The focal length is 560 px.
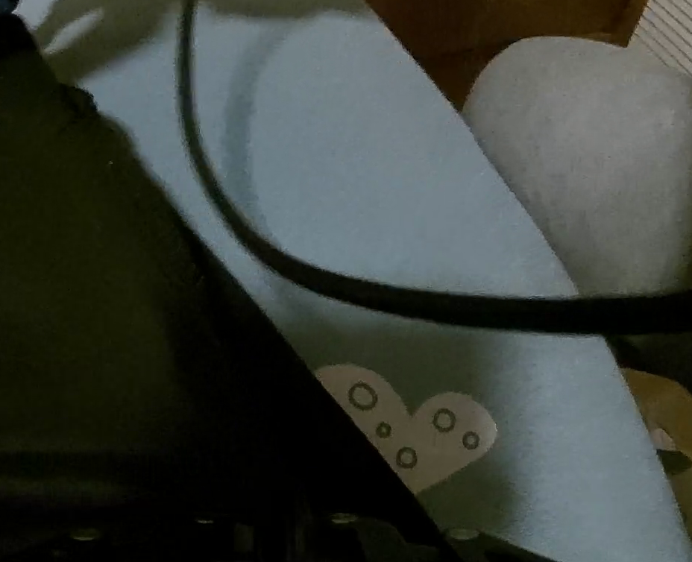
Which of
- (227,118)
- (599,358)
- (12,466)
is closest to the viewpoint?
(12,466)

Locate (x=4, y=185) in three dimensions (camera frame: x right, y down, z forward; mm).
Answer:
(-142, -45, 199)

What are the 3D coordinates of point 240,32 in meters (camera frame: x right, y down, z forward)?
(-0.052, -0.135, 0.272)

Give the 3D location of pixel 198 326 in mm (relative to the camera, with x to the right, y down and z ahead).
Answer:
(-51, 15, 184)

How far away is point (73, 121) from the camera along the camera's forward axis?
220mm

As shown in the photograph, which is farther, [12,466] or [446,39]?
[446,39]

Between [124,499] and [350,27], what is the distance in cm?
25.5

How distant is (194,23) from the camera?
273mm

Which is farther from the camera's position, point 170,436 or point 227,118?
point 227,118

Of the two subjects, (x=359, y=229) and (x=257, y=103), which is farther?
(x=257, y=103)

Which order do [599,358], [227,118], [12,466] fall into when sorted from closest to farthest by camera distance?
[12,466], [599,358], [227,118]

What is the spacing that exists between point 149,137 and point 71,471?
15.0cm

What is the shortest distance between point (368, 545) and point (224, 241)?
0.15m

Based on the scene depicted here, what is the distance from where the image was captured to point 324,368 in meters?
0.19

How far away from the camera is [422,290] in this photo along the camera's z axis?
0.669ft

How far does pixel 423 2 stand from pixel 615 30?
1.080 feet

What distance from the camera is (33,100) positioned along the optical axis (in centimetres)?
22.2

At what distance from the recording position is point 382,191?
0.23 metres

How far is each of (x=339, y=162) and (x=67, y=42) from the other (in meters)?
0.17

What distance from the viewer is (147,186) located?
8.33 inches

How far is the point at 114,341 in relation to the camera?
17.7 centimetres

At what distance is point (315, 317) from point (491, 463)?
0.08 meters

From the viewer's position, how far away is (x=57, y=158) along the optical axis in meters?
0.21
